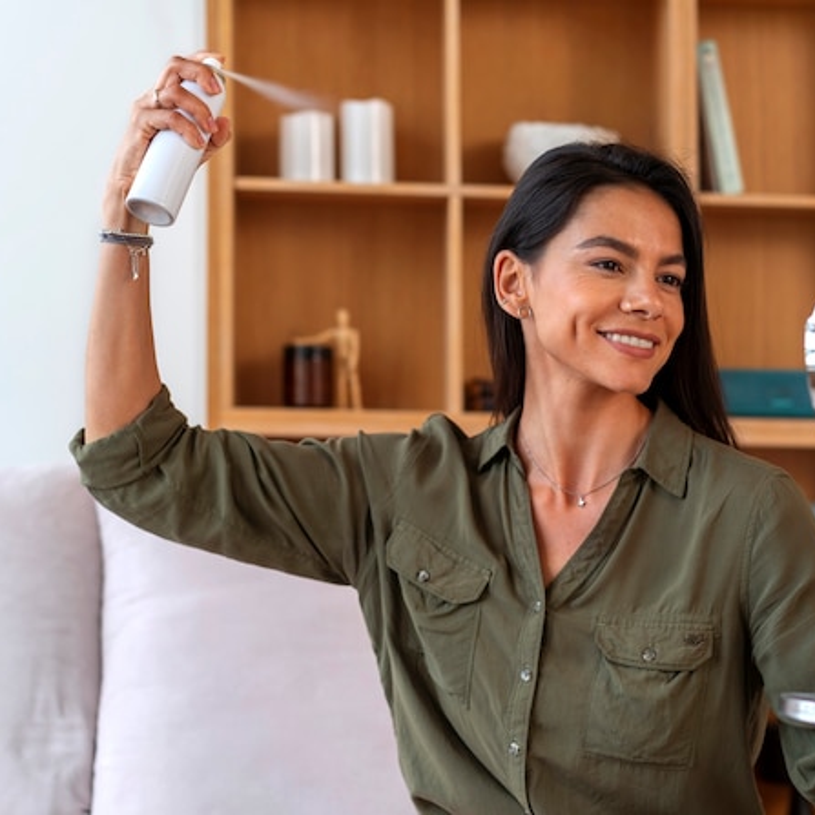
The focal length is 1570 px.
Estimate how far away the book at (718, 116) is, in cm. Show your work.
Edges: (699, 41), (725, 194)
True span ~ 32.8 cm
Span in the image = sqrt((725 - 699)**2 + (194 - 41)**2) = 155 px
Depth = focal length * true span / span in the image = 1570 * 32.8 / 155 = 332.2 cm
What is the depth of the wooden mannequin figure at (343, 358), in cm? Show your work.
Edges: (316, 333), (362, 407)
True span ~ 18.5 cm
Span in the image = sqrt((362 - 316)**2 + (407 - 333)**2) = 87 px
Depth = focal length * true span / span in the image = 1570 * 18.5 / 87 = 333.9 cm
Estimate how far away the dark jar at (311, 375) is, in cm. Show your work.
Edges: (307, 344), (307, 407)
True span ~ 13.0 cm
Span in the image = 407 - 344 = 63 px
Depth = focal length * true span / span in the image = 1570 * 13.0 / 63 = 324.0 cm
